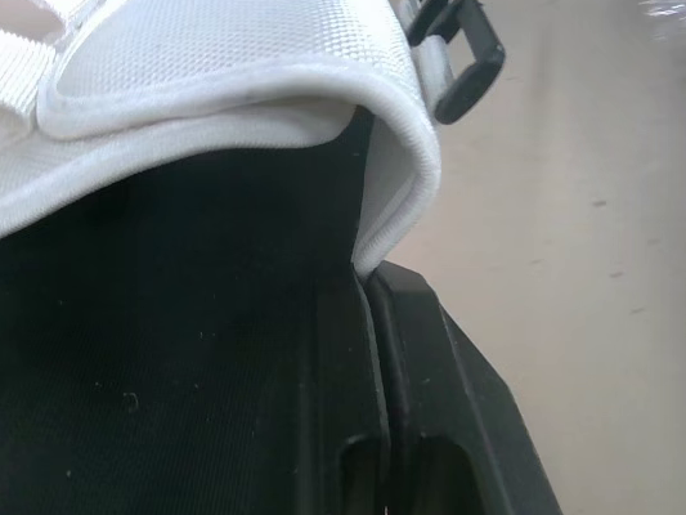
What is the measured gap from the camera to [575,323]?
0.141 metres

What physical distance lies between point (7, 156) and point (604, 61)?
244mm

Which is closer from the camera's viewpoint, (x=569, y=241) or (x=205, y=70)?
(x=205, y=70)

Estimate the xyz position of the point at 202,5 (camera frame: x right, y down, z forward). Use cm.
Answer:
(-2.6, -4.7, 9.3)

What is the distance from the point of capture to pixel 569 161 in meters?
0.187

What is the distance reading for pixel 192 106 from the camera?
0.074 meters

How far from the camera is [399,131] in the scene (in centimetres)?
7.0

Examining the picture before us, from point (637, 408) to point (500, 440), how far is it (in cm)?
9.1

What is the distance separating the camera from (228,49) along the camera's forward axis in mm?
76

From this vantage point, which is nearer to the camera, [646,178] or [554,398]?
[554,398]

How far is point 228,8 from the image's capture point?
8.9 centimetres

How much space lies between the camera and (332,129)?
3.10 inches

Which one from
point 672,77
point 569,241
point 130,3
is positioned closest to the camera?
point 130,3

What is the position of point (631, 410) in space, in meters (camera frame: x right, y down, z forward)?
(0.071, 0.038, 0.127)

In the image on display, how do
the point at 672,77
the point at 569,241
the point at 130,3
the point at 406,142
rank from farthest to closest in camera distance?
the point at 672,77, the point at 569,241, the point at 130,3, the point at 406,142

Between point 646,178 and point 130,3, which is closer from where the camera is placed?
point 130,3

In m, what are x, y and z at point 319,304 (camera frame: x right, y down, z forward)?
(-0.003, 0.006, 0.071)

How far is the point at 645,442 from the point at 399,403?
0.094 m

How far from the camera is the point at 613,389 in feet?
0.426

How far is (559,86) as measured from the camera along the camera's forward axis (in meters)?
0.217

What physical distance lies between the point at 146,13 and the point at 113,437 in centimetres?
8.2

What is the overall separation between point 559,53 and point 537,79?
2.8 cm
